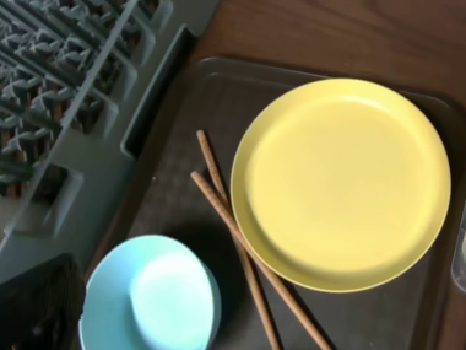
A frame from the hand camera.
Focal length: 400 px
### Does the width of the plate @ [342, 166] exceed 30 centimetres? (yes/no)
no

